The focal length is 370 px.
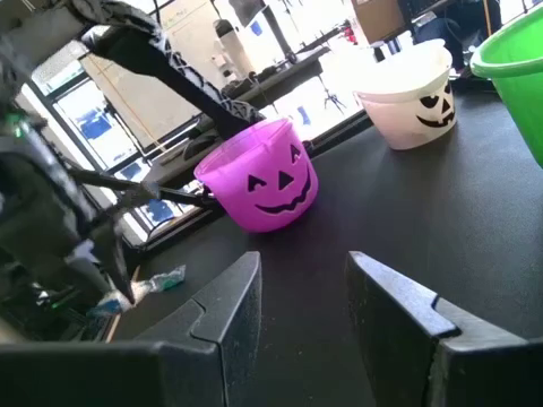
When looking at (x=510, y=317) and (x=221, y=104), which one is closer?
(x=510, y=317)

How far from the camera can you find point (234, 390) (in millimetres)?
69

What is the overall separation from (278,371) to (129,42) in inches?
18.84

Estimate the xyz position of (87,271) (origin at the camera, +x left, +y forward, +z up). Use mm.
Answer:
(178, 353, -66)

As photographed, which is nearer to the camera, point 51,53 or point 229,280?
point 229,280

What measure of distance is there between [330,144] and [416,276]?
1.559 ft

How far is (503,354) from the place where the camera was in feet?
0.147

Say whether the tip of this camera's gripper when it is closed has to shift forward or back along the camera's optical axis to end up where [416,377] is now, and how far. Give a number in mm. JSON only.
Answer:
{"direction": "back", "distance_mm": 44}

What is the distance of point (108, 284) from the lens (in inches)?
14.44

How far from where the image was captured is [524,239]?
0.304 metres

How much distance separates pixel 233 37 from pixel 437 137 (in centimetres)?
151.9

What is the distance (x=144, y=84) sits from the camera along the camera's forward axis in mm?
3041

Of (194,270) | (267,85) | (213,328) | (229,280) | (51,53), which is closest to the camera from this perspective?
(213,328)

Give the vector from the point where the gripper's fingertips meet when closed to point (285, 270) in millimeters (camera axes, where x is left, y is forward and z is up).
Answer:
(-7, 352, -66)

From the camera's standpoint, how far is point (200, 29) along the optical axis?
9.295 ft

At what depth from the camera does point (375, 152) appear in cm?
62.6

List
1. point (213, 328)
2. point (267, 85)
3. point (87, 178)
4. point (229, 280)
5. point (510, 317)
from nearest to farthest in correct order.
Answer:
point (213, 328) → point (229, 280) → point (510, 317) → point (87, 178) → point (267, 85)

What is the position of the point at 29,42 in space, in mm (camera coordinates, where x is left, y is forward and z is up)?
(262, 393, 175)

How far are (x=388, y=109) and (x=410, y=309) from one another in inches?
20.59

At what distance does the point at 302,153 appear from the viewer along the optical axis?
0.545m

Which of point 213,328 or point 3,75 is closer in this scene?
point 213,328

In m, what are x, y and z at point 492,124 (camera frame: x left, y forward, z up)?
(-0.297, 0.491, 0.106)

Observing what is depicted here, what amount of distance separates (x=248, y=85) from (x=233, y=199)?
86.5 cm

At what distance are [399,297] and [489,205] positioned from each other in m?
0.347

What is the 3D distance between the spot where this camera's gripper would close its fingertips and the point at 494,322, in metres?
0.218

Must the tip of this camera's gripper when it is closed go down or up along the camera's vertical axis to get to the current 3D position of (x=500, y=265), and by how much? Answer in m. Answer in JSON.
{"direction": "down", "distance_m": 0.031}

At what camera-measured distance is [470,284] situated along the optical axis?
0.969 ft
